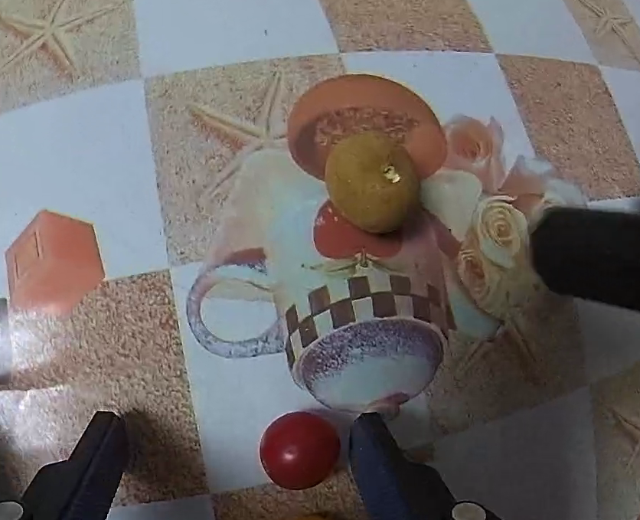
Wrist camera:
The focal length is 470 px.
The direct distance between the tabletop at 230,4 and the red cherry tomato at 298,450 works out to 15 cm.
The tabletop at 230,4 lies at roughly 15 cm from the camera.
A string stretched from pixel 521,15 to pixel 429,295 would measure 14 cm.
The camera sees the red cherry tomato at 298,450 at a depth of 11 cm.
